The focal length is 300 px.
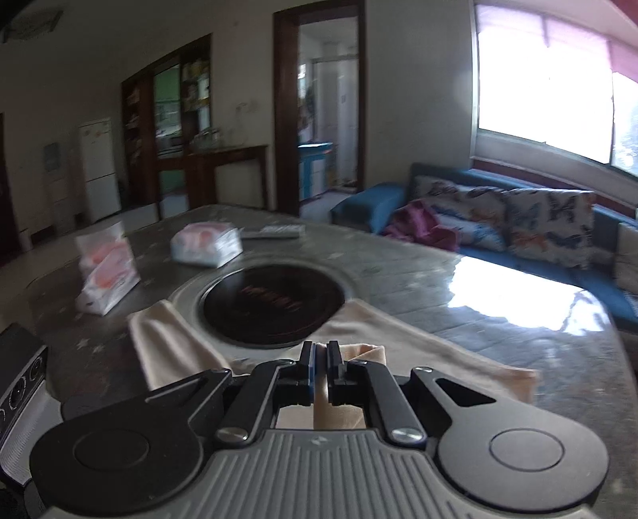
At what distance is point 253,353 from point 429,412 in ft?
1.027

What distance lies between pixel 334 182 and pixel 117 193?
3277mm

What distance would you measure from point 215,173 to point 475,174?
2.348 metres

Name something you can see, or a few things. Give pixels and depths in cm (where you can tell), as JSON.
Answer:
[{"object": "sweater", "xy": [399, 343], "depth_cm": 35.8}, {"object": "round black cooktop", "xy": [271, 304], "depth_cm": 45.5}, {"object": "remote", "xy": [275, 230], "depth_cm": 68.2}, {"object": "table", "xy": [459, 280], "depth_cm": 51.2}, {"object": "blue sofa", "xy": [488, 257]}]

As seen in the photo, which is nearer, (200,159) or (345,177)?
(200,159)

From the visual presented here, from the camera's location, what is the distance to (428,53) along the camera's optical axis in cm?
149.3

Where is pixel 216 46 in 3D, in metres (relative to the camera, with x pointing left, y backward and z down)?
(1.041, -2.207, -2.339)

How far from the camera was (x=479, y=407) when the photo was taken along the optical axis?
61 millimetres

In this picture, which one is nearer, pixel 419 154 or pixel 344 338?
pixel 344 338

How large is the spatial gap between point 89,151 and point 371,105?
365.2cm

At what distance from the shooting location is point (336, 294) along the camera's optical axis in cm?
47.9

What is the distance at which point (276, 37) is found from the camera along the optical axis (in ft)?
6.286

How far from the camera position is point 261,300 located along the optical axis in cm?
46.1

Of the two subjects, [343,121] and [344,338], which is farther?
[343,121]

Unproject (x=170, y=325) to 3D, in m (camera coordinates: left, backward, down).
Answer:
(0.215, -0.390, 0.072)

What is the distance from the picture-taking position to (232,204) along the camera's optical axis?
111.09 inches

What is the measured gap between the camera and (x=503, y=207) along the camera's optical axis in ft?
4.950

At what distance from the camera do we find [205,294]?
0.477 m
